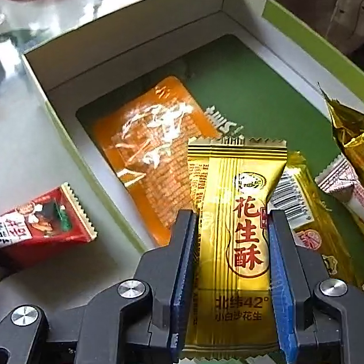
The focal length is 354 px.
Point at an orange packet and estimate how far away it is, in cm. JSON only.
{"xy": [156, 142], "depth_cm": 17.2}
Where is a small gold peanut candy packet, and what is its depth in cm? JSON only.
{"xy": [233, 240], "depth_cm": 10.8}
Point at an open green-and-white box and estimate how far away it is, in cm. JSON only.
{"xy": [127, 19], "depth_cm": 19.6}
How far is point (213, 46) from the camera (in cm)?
22.9
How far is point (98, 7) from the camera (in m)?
0.243
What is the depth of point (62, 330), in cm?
6.5
